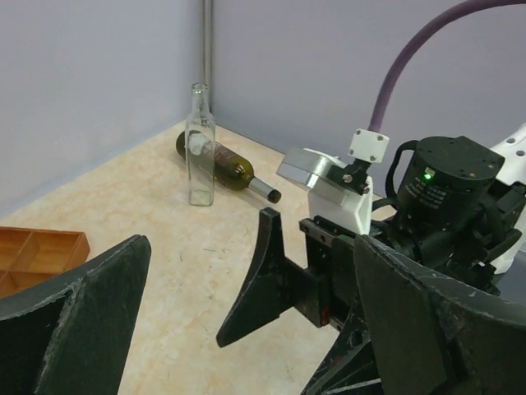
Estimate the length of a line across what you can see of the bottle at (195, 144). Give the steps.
Actual size ≈ 5.5 cm
Edges: (182, 144), (211, 144)
Size in pixels = 211 - 182 = 29 px
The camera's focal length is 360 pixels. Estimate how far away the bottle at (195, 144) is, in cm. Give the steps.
Distance from the camera = focal length · actual size / size in pixels = 360 · 5.5 / 29 = 68.3 cm
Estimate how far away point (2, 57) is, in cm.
59.4
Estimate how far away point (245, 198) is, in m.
0.795
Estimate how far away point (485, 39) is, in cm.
62.9
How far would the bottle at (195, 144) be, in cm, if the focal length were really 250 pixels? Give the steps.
Distance from the camera = focal length · actual size / size in pixels = 250 · 5.5 / 29 = 47.4 cm
